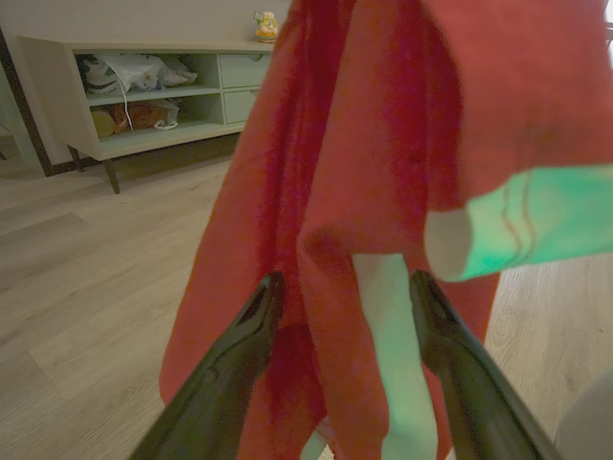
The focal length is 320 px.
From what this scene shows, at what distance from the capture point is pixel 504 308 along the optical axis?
0.82m

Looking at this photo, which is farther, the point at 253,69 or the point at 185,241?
the point at 253,69

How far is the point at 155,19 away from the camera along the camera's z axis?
154.1cm

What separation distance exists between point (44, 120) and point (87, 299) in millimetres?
952

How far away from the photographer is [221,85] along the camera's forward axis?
149.2cm

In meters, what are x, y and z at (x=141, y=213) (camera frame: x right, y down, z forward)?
(-0.596, -0.061, 1.228)

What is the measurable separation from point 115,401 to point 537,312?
101.4 cm

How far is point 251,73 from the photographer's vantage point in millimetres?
1575

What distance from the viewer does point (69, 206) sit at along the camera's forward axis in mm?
1264

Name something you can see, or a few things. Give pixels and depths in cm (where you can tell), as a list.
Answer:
- garment (384, 128)
- low shelf cabinet (147, 96): 130.8 cm

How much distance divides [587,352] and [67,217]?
1639mm

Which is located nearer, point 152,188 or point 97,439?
point 97,439

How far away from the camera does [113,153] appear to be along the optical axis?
1.29 metres

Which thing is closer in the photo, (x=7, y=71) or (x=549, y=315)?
(x=549, y=315)

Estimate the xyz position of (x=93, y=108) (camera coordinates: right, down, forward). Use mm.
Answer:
(-812, -467, 1297)

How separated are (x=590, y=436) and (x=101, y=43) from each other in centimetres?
158.0

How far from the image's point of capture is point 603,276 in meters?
0.95

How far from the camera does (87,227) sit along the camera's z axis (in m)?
1.14
